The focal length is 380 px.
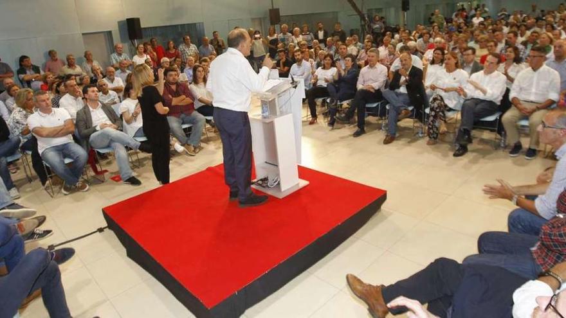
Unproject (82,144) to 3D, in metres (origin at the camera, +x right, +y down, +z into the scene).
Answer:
(-2.62, -0.18, 4.99)

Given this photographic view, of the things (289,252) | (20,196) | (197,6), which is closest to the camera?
(289,252)

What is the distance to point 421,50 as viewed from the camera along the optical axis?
9039mm

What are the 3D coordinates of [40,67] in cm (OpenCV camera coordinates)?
(-576, -219, 910)

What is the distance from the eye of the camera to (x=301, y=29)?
14.5 m

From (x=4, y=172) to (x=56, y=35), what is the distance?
577 centimetres

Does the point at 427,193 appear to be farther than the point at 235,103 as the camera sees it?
Yes

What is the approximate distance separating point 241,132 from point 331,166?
1.93 m

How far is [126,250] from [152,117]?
138cm

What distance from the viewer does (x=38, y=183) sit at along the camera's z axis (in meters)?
5.25

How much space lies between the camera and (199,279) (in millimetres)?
2551

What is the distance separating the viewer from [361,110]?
5871 millimetres

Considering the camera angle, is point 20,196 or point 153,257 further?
point 20,196

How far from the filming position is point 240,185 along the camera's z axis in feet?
11.1

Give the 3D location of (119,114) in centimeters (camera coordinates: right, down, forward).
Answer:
(-226, -62, 528)

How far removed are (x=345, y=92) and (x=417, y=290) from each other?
185 inches

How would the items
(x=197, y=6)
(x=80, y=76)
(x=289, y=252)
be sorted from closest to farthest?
1. (x=289, y=252)
2. (x=80, y=76)
3. (x=197, y=6)

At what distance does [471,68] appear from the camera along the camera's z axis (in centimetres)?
539

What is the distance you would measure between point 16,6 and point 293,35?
7.06 meters

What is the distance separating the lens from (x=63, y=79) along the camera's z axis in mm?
5926

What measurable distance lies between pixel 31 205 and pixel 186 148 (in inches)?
81.1

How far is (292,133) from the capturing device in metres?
3.46

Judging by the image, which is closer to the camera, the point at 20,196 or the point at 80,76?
the point at 20,196
